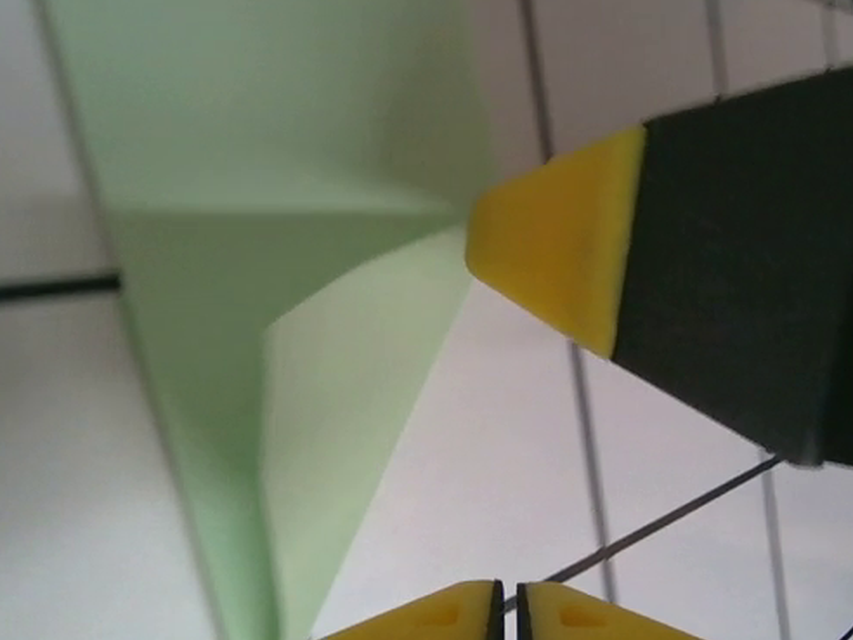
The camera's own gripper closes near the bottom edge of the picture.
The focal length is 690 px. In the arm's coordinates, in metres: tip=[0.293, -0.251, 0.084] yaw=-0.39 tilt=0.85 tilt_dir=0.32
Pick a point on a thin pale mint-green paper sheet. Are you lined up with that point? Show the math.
Thin pale mint-green paper sheet: at (283, 125)
Going straight down, the gripper lands at: (282, 531)
Offset right in the picture ~ -0.002 m
Offset up in the picture ~ 0.090 m
Picture right, in the arm's axes = (cos(yaw), sin(yaw)) = (cos(-0.39), sin(-0.39)) = (0.925, -0.380)
Picture up, in the arm's axes = (-sin(yaw), cos(yaw)) = (0.380, 0.925)
Move = offset right * picture right + offset up * picture up = -0.002 * (0.925, -0.380) + 0.090 * (0.380, 0.925) = (0.032, 0.084) m
Goal = tip + move = (0.293, -0.251) + (0.032, 0.084) = (0.325, -0.167) m
Distance to move = sqrt(0.032**2 + 0.084**2) = 0.090 m
Lined up (within 0.02 m)? 0.090 >= 0.02, so no
